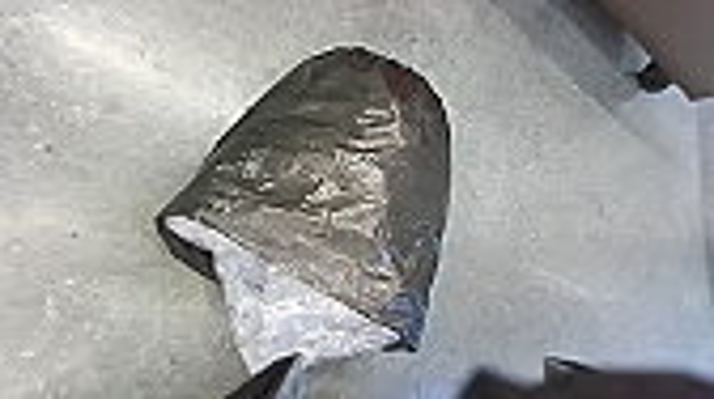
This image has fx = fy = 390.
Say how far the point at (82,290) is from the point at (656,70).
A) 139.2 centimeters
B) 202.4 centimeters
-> A)
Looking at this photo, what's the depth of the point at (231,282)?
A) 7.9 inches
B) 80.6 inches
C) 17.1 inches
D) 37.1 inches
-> C)
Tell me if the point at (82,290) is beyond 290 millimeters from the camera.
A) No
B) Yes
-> B)
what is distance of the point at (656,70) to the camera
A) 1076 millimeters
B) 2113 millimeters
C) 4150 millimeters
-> A)
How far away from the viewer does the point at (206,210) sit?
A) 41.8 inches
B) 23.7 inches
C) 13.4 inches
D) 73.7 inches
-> C)
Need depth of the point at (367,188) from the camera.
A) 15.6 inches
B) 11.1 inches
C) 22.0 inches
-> A)
